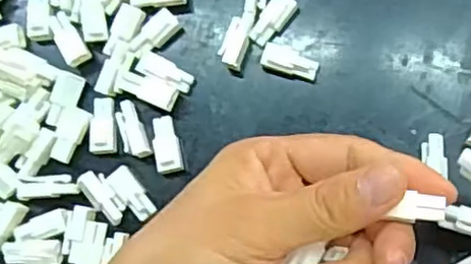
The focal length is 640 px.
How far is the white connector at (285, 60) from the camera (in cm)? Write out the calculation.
Edge pixels: (261, 53), (318, 70)
True size ≈ 2.6 cm
Size in pixels = √((318 - 261)² + (70 - 53)²) = 59 px
Depth = focal length × true size / size in pixels = 640 × 2.6 / 59 = 28.2 cm
